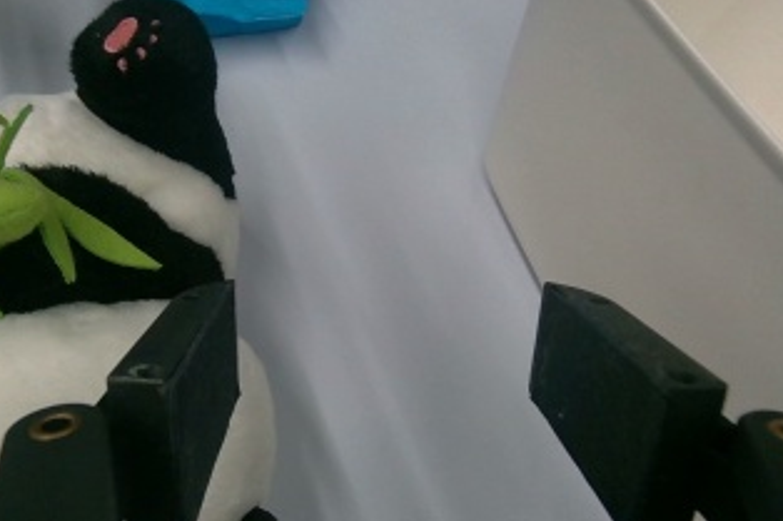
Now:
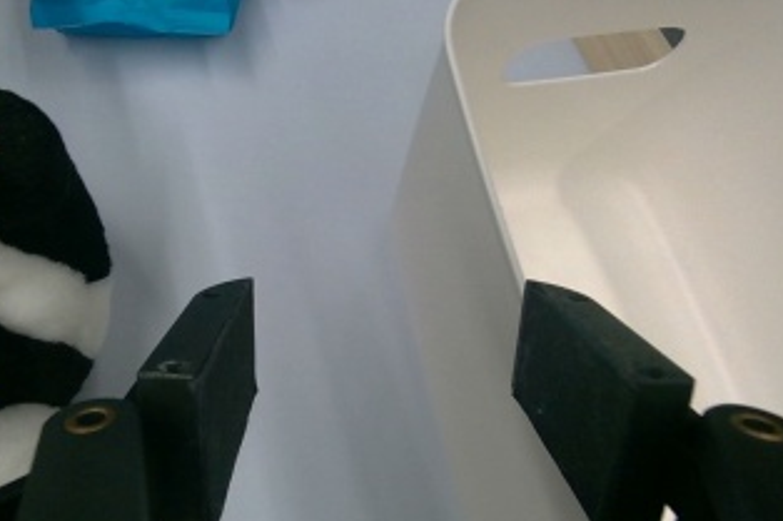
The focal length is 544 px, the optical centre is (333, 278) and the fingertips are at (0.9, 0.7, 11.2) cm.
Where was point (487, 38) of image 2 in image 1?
out of view
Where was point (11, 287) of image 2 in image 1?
[166, 186]
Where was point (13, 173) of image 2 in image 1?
[180, 54]
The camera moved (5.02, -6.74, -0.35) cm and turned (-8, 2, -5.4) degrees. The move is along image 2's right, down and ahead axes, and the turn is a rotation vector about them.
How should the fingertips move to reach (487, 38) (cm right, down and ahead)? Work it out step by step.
Same point in image 1: out of view, so can't triangulate
Depth ≈ 20.0 cm
Right of the camera = (x - centre x) × depth / focal length = (487 - 333) × 20.0 / 544 = 5.7 cm
Down from the camera = (y - centre y) × depth / focal length = (38 - 278) × 20.0 / 544 = -8.8 cm
From the fingertips = (right, down, depth) - fingertips = (5.7, -8.8, 20.0) - (0.9, 0.7, 11.2) = (4.8, -9.5, 8.8) cm
Between the fingers? no
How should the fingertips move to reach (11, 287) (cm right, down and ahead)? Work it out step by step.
Same point in image 1: (166, 186)
Lens distortion: small
Corrected for the turn = (166, 186) rotated by (8, -2, 5.4) degrees = (152, 87)
Shift in y = 87 - 287 = -200 px
Pixels from centre = 87 - 278 = -191 px
Depth = (focal length × move down - pixels from centre × move ahead) / shift = (544 × (-6.74) - (-191) × (-0.35)) / (-200) = (-3666.56 - 66.85) / (-200) = -3733.41 / (-200) = 18.7 cm
Right of the camera = (x - centre x) × depth / focal length = (11 - 333) × 18.7 / 544 = -11.1 cm
Down from the camera = (y - centre y) × depth / focal length = (287 - 278) × 18.7 / 544 = 0.3 cm
From the fingertips = (right, down, depth) - fingertips = (-11.1, 0.3, 18.7) - (0.9, 0.7, 11.2) = (-12.0, -0.4, 7.5) cm
Between the fingers? no
